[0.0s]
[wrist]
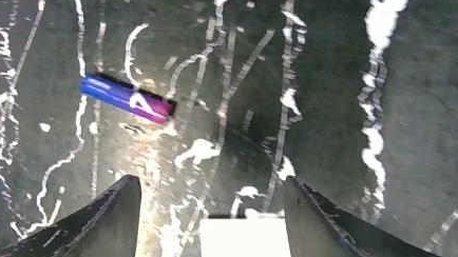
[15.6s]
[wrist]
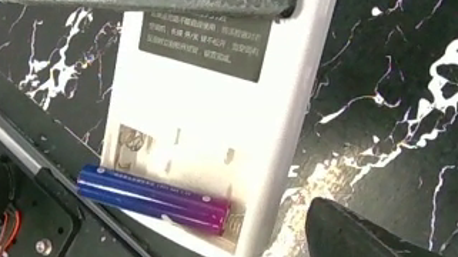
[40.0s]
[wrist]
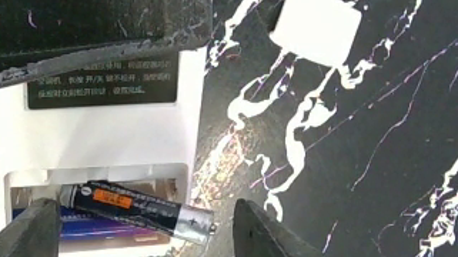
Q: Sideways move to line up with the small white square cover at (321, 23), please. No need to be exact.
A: I'd say 4 inches to the right.
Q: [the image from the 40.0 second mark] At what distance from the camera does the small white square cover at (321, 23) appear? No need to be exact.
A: 13 inches, roughly.
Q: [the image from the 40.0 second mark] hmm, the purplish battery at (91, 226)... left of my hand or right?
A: Pretty sure it's left.
